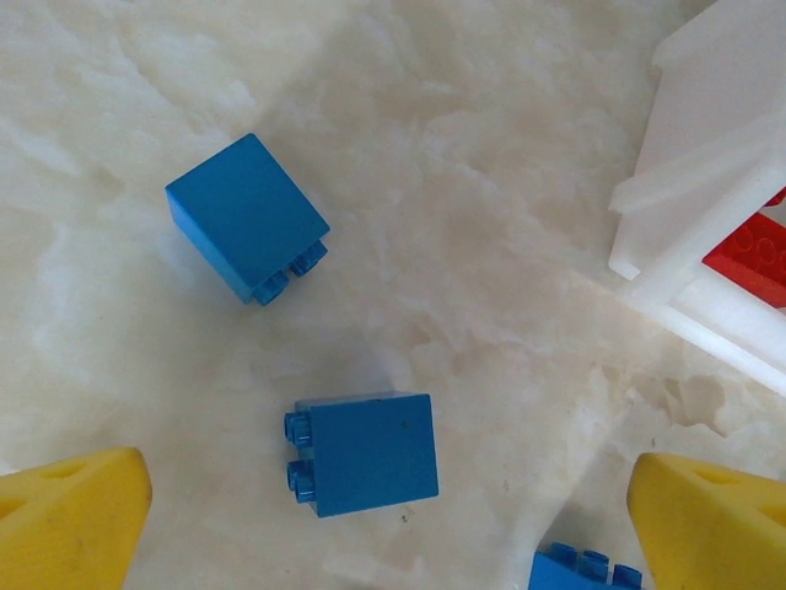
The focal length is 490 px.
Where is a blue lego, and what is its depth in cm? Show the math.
Position in the image: (243, 214)
Edges: (202, 163), (288, 269)
Size in the image = √((288 − 202)² + (269 − 163)²) = 136 px
Real size ≈ 4.0 cm
Distance = focal length × real size / size in the image = 490 × 4.0 / 136 = 14.4 cm
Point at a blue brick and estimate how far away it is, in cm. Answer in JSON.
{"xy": [560, 568], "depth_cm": 17.8}
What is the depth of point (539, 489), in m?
0.20
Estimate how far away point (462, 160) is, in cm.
20.8
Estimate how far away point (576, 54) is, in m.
0.24
